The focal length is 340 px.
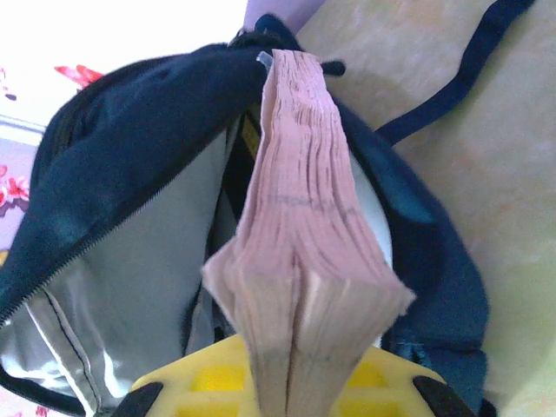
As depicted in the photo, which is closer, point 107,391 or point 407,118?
point 107,391

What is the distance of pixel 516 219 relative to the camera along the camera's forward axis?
0.677ft

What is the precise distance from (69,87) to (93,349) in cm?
57.1

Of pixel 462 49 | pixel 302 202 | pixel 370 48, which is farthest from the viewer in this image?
pixel 370 48

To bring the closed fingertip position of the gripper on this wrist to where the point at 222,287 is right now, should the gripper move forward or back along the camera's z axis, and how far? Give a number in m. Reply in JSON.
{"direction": "back", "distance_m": 0.042}

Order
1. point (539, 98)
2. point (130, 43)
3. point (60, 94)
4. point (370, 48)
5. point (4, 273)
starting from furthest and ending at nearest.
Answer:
point (60, 94)
point (130, 43)
point (370, 48)
point (539, 98)
point (4, 273)

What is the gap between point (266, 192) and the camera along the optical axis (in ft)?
0.211

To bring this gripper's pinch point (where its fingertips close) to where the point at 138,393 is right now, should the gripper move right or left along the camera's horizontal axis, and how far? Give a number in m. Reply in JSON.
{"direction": "left", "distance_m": 0.027}

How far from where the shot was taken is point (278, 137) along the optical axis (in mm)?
77

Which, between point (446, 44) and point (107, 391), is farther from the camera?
point (446, 44)

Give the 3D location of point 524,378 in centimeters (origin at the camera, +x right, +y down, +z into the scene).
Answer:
(13.7, 9.5, 18.8)

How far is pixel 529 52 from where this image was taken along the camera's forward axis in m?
0.218

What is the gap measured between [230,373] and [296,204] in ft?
0.126

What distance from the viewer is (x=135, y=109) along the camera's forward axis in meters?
0.175

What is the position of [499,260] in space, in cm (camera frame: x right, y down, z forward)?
(13.7, 3.2, 21.0)

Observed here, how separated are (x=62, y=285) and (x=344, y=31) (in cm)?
37.8

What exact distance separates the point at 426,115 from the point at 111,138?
231 mm

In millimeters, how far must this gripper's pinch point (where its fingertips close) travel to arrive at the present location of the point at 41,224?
129

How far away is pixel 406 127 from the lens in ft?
0.923

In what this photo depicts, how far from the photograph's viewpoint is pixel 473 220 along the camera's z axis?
9.00 inches

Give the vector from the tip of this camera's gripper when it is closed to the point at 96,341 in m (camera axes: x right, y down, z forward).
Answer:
(-0.113, 0.044, 0.110)

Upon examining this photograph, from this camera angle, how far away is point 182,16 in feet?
1.549

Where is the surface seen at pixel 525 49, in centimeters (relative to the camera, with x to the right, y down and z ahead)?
(16.1, -10.5, 22.0)

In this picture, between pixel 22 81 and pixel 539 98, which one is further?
pixel 22 81

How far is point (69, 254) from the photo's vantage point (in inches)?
6.17

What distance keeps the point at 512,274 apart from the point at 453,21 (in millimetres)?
202

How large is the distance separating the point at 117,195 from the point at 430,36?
279 mm
